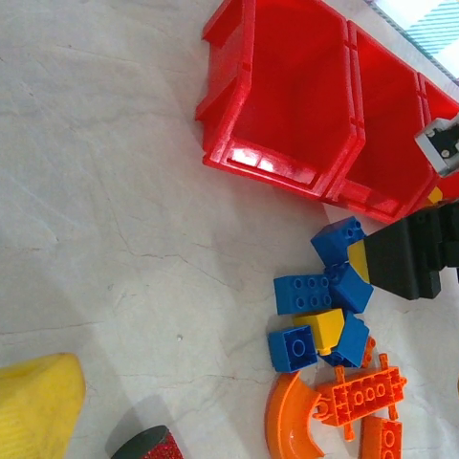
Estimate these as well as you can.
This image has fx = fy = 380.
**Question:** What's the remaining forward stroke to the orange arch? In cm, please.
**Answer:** Approximately 12.9 centimeters.

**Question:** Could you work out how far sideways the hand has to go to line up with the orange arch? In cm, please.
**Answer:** Right by 1.8 centimeters.

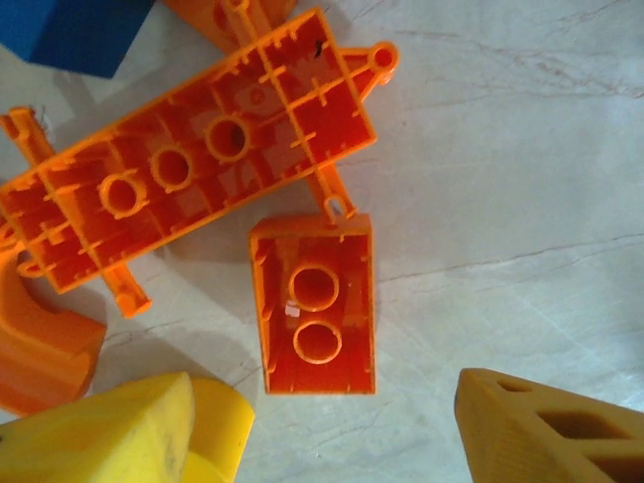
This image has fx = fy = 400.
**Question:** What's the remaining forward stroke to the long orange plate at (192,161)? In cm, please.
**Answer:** Approximately 2.8 centimeters.

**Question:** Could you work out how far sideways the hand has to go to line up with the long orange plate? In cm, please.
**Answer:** Left by 3.2 centimeters.

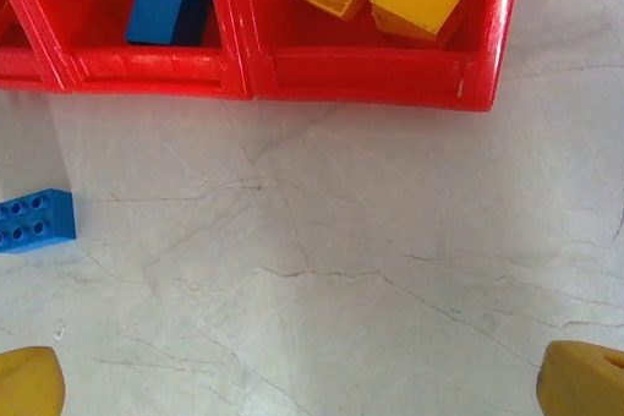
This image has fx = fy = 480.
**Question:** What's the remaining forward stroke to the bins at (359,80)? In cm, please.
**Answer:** Approximately 16.7 centimeters.

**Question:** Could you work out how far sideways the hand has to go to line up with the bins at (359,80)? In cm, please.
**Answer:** Right by 3.1 centimeters.

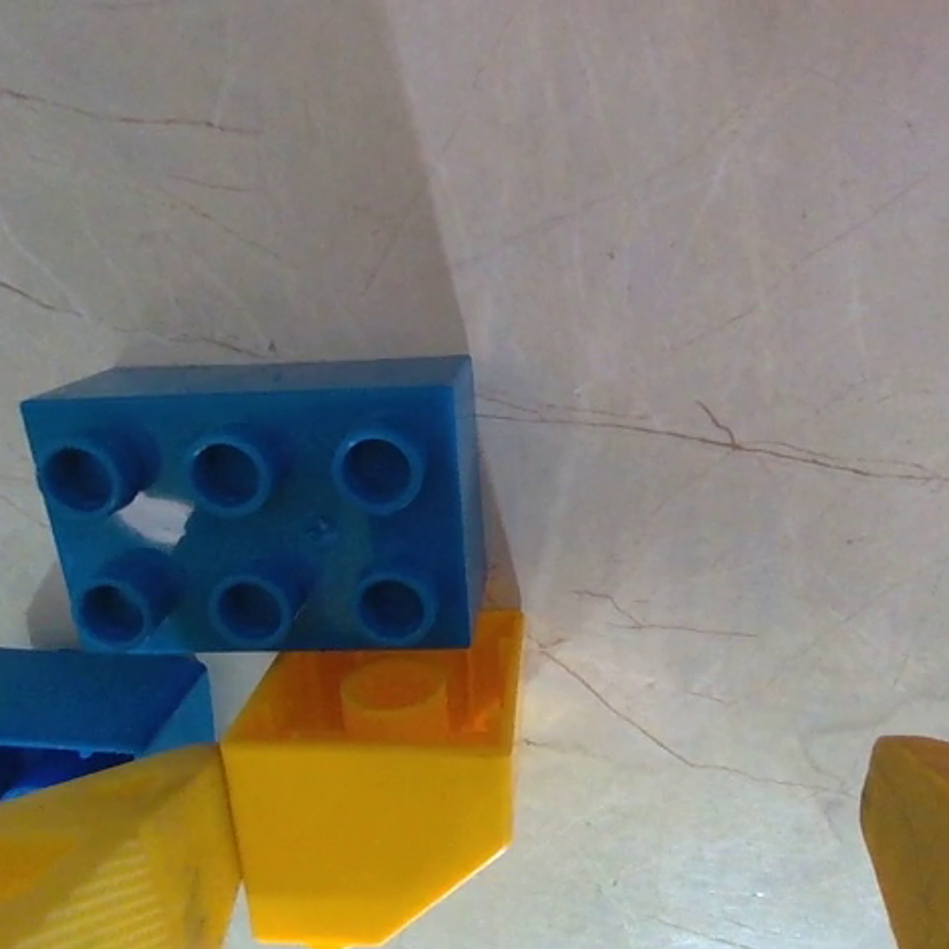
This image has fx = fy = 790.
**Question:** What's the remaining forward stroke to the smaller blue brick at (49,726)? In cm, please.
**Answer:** Approximately 0.6 centimeters.

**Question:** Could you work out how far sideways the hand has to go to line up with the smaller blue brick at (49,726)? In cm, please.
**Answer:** Left by 6.3 centimeters.

